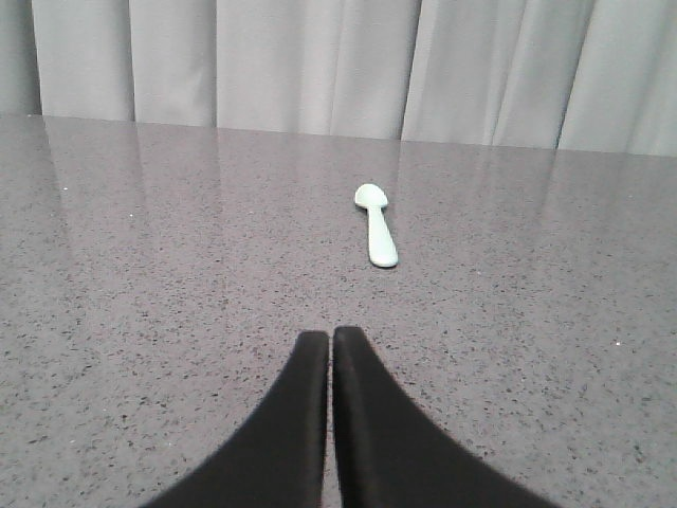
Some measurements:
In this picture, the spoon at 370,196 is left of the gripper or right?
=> right
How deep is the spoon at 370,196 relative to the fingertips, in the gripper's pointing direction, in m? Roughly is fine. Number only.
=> 0.39
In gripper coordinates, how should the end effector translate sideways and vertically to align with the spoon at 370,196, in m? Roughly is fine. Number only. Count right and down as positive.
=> (0.05, 0.08)
